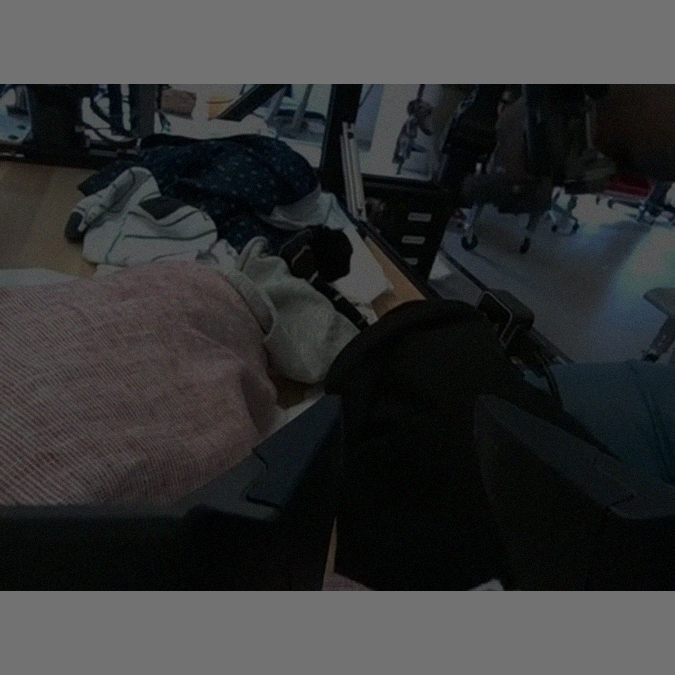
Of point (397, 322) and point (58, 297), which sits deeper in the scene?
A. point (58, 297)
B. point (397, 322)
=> B. point (397, 322)
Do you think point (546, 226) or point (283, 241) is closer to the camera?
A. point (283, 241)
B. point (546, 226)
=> A. point (283, 241)
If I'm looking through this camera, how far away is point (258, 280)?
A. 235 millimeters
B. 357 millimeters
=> B. 357 millimeters
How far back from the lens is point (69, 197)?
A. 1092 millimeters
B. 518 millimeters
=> B. 518 millimeters
